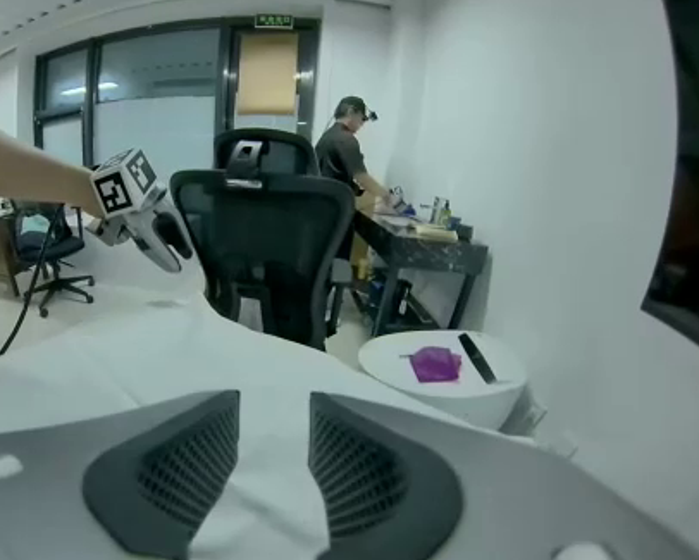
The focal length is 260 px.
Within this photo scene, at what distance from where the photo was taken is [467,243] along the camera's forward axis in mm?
1242

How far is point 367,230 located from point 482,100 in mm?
967

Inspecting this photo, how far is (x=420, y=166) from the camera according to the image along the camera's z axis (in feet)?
6.22

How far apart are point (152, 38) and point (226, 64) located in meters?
0.93

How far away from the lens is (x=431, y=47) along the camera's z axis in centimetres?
158.1

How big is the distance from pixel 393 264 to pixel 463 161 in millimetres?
801

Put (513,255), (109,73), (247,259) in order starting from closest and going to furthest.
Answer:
(247,259) → (513,255) → (109,73)

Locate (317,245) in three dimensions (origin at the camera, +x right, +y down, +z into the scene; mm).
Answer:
(-85, -94, 700)

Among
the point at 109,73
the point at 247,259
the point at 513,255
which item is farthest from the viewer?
the point at 109,73

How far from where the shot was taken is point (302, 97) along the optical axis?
2177mm

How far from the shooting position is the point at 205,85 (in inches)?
73.56

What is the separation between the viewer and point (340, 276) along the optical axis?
1.05 metres

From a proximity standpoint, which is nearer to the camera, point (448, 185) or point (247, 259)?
point (247, 259)

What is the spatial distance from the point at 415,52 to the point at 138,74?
2.67 m

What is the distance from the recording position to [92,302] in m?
1.39

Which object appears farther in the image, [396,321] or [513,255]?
[396,321]

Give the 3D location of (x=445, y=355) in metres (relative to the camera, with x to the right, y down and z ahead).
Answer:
(0.363, 0.280, 0.975)

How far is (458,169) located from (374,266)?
0.91 metres

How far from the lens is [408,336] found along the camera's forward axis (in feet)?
3.71

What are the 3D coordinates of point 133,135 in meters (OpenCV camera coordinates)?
(-2.152, -1.531, 1.830)

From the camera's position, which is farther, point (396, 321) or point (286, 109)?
point (286, 109)

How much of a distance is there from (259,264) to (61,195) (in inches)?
22.16

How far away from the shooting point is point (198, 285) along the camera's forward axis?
6.580 ft
